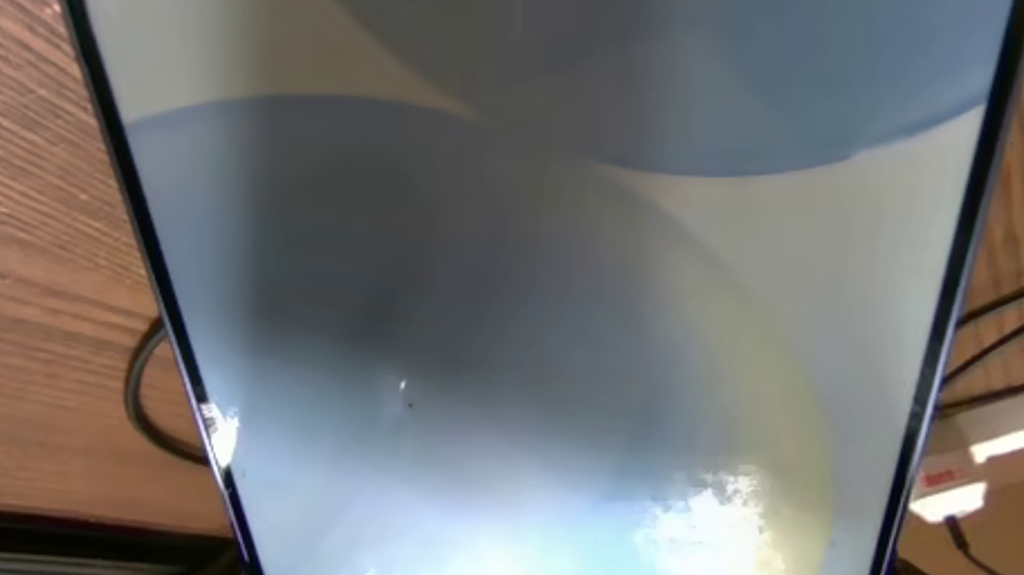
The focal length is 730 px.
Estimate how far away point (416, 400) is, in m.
0.072
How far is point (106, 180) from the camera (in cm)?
17.0
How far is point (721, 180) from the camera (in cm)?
6.1
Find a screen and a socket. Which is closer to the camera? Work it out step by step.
Screen: at (560, 331), depth ≈ 6.8 cm
Socket: at (973, 466), depth ≈ 47.0 cm
Comparison: 6.8 < 47.0
Closer: screen
